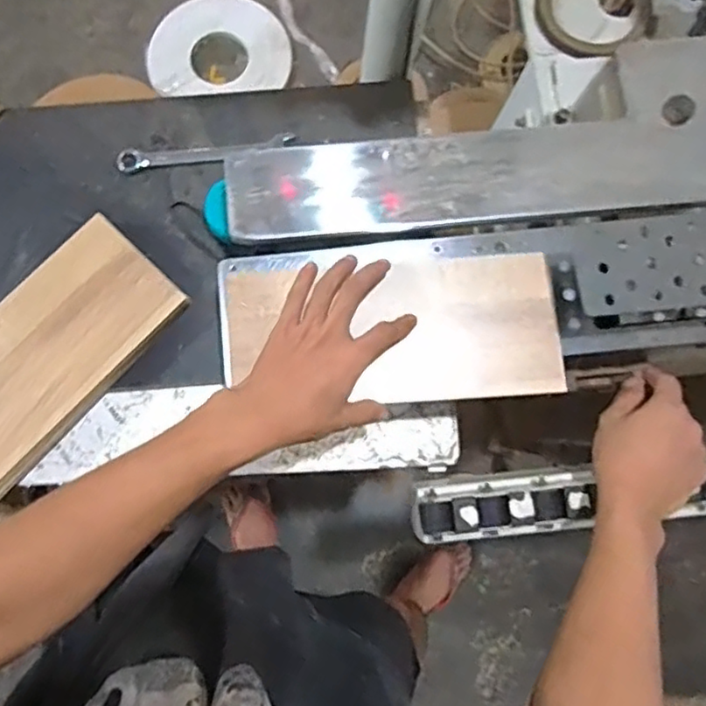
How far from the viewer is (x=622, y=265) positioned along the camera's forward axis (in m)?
0.541

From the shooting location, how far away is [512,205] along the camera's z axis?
59.0cm

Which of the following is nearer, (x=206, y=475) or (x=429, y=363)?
(x=206, y=475)

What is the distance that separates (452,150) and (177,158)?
294mm

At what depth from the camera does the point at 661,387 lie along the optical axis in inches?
22.98

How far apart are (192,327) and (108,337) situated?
0.275ft

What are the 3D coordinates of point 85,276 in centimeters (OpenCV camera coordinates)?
(-26.9, -7.7, 62.1)

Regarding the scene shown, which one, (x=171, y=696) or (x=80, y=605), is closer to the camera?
(x=171, y=696)

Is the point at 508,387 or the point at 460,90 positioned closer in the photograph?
the point at 508,387

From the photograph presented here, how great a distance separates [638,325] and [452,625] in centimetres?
102.7

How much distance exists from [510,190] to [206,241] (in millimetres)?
312

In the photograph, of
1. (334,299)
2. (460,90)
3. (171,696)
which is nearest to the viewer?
(171,696)

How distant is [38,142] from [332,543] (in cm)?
105.6

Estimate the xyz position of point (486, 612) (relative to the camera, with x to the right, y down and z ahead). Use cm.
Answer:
(28.7, 56.1, 144.2)

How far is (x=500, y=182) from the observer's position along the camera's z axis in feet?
1.950

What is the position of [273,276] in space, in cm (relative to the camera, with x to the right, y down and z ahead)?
(-7.5, -7.2, 58.3)

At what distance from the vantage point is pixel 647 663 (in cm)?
45.4

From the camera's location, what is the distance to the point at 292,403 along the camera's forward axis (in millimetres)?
479

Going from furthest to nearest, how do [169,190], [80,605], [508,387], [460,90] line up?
1. [460,90]
2. [169,190]
3. [508,387]
4. [80,605]

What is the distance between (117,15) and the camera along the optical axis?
162.3cm

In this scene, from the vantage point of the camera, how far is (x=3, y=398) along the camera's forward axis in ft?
1.961

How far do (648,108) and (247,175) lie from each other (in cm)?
38.5

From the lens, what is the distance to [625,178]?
1.967ft
